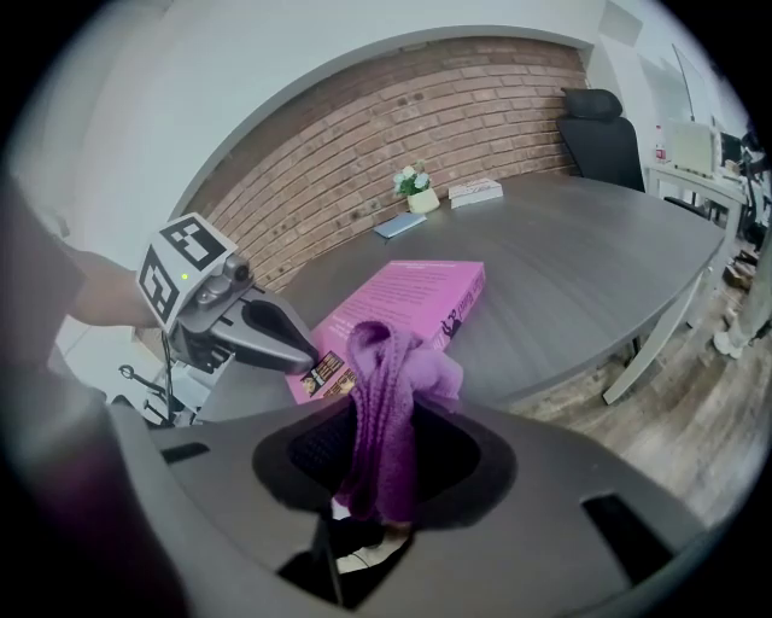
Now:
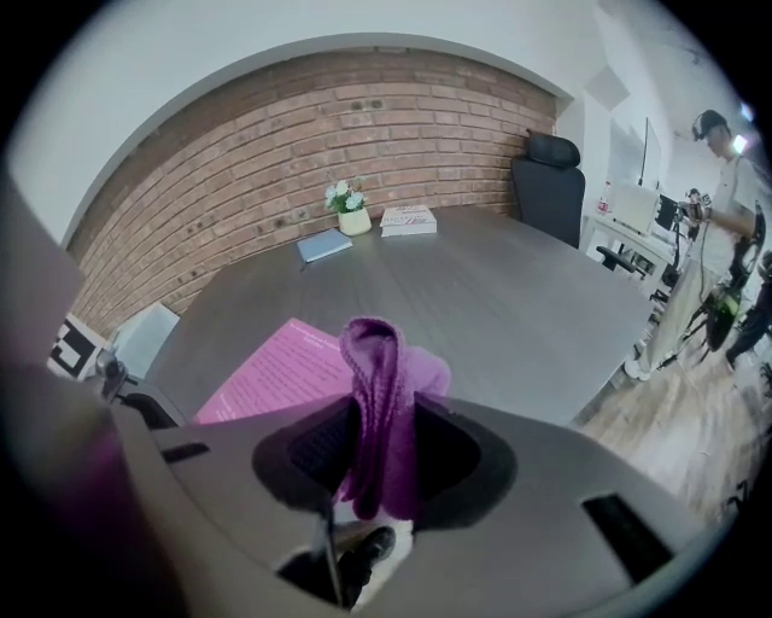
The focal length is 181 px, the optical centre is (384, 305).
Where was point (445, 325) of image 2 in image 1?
[530, 248]
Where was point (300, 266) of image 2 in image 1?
[382, 241]
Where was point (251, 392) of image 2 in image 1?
[365, 306]
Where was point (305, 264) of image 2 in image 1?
[386, 240]
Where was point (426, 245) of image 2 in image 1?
[496, 211]
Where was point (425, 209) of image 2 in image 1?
[487, 180]
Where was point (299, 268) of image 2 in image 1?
[382, 243]
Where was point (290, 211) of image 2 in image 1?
[362, 204]
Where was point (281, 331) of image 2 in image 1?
[384, 269]
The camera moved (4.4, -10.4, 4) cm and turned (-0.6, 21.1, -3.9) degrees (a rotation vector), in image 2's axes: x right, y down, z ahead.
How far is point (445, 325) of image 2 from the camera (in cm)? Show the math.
Same point in image 1: (530, 248)
Lens distortion: too large to triangulate
Estimated depth ≈ 24.7 cm
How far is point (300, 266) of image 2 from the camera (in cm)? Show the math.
Same point in image 1: (382, 241)
Lens distortion: small
With the camera's turn undone = (382, 241) rotated by (0.6, -21.1, 3.9) degrees = (317, 232)
Shift in y = 232 − 266 = -34 px
Pixels from centre = 232 − 305 = -73 px
Depth = (focal length × move down − pixels from centre × move ahead) ÷ shift = (181 × (-10.4) − (-73) × 4) ÷ (-34) = (-1882.4 − (-292)) ÷ (-34) = -1590.4 ÷ (-34) = 46.8 cm
